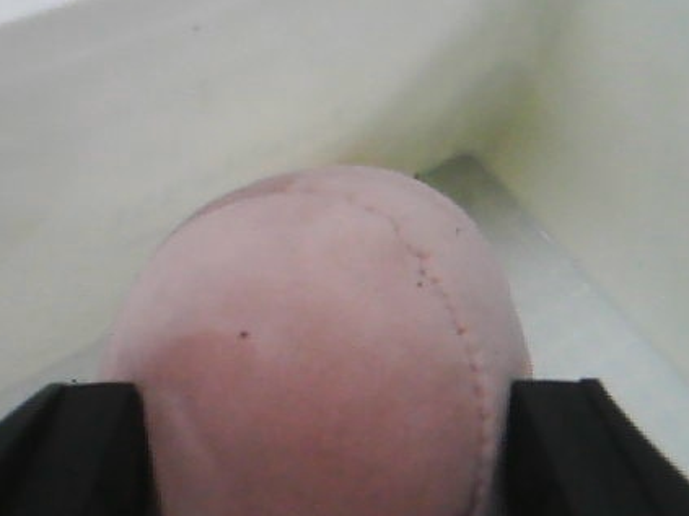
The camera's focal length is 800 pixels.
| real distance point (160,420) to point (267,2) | 14.6 cm |
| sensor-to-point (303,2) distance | 23.5 cm |
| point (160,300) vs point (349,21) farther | point (349,21) |
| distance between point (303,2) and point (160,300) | 14.4 cm |
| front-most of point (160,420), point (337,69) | point (160,420) |
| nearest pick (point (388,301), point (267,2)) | point (388,301) |
